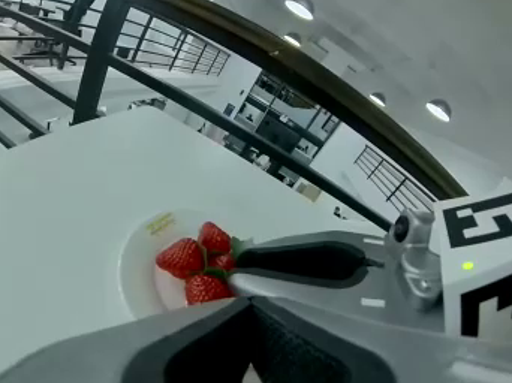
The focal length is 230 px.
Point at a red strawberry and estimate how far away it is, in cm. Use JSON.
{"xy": [180, 259], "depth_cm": 16.4}
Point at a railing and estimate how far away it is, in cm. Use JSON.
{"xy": [163, 9], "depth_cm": 43.8}
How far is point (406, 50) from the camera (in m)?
3.878
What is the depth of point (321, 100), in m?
0.506
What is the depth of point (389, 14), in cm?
322.6
